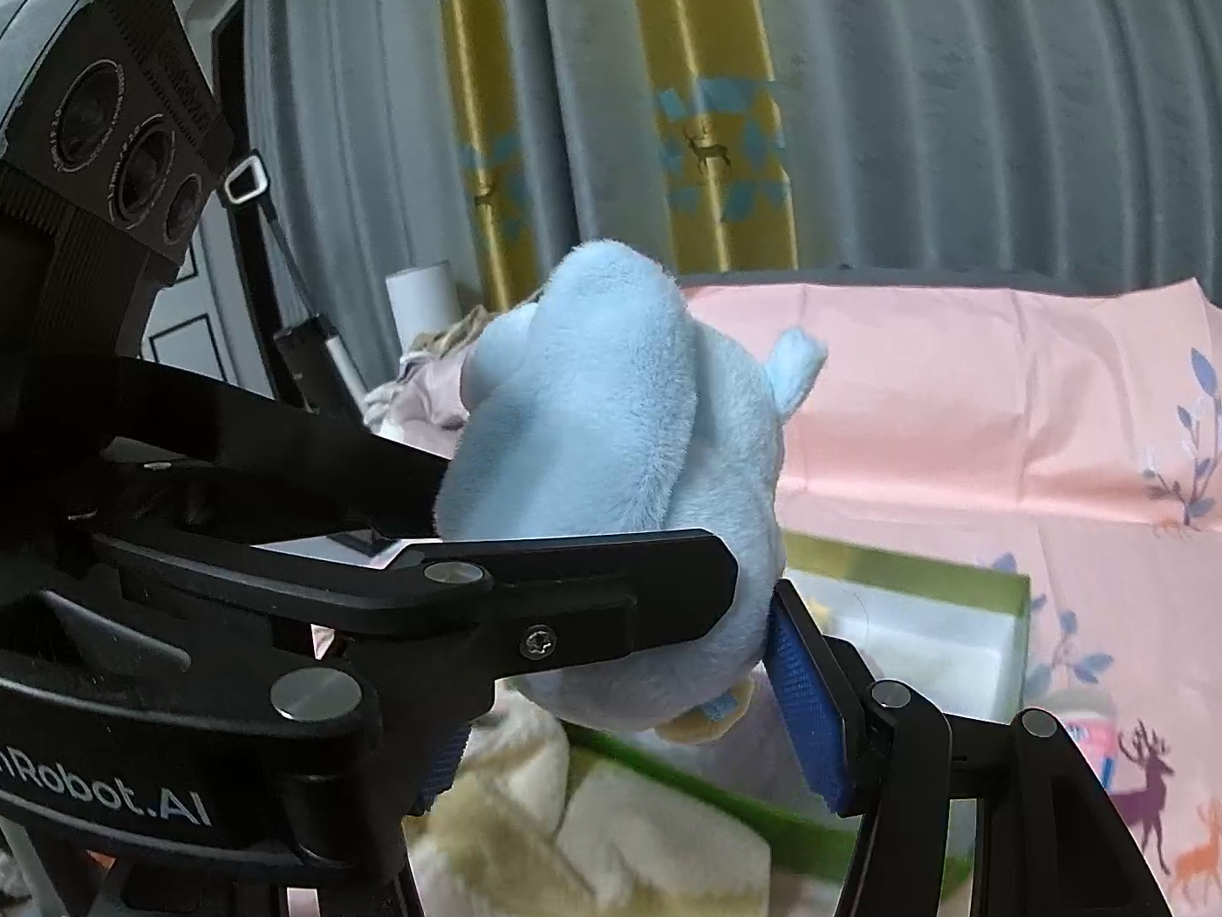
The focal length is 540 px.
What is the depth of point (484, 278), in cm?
120.5
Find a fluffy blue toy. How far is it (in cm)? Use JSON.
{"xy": [616, 414], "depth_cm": 9.7}
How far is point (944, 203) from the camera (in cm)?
74.6
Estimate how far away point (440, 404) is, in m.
0.613
